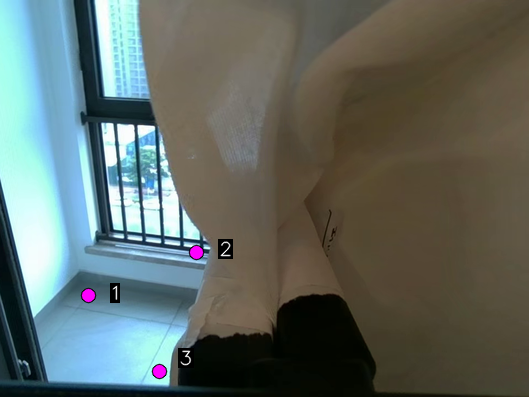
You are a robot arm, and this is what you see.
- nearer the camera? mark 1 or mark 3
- mark 3
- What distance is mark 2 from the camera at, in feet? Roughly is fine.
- 7 ft
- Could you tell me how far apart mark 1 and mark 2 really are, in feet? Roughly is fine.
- 2 ft
